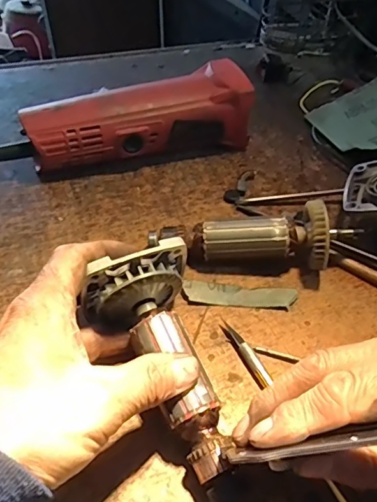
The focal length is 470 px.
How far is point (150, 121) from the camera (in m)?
0.392
